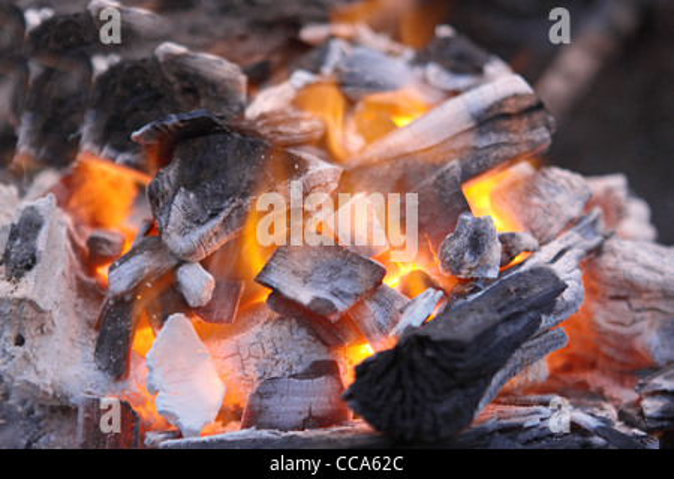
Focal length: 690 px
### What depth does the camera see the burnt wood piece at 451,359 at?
9.5 in

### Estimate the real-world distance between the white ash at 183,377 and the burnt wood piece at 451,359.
4.4 in

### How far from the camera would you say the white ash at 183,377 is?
11.1 in

